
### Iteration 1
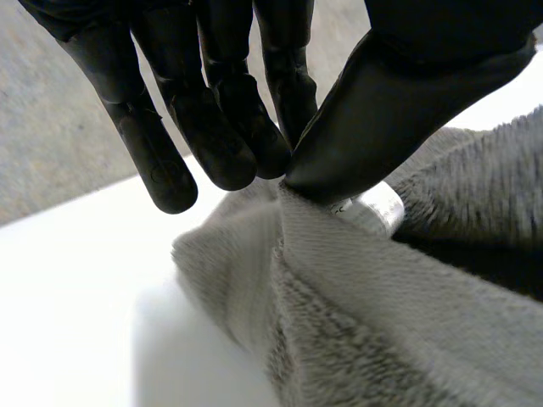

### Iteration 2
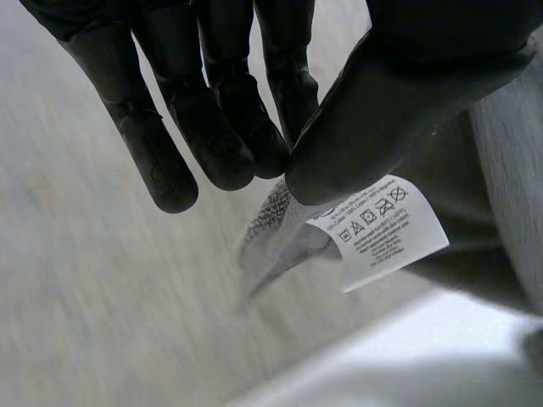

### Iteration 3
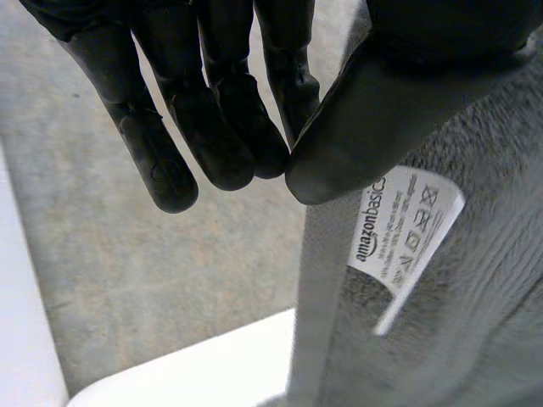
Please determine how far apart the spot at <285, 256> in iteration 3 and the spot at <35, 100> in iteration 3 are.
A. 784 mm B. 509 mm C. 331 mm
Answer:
B.
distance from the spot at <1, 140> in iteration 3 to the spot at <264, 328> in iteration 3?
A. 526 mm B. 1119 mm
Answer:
A.
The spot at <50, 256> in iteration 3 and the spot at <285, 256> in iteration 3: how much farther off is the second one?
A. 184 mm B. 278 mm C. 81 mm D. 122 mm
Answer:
D.
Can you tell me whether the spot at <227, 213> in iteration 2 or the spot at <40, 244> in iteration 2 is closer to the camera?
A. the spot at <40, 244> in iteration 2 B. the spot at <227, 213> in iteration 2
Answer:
A.
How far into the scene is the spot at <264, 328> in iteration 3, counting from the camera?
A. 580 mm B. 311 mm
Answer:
A.
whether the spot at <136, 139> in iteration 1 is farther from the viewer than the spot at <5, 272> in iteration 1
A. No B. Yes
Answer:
A.
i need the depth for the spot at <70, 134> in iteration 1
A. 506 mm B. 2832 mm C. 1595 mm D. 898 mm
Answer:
A.
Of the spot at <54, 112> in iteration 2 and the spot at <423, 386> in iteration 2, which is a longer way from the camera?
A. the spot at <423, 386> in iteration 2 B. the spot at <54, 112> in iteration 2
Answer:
B.
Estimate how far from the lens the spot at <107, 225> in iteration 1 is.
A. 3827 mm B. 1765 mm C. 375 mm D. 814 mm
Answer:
C.
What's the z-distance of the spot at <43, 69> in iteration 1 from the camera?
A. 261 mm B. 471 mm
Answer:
B.
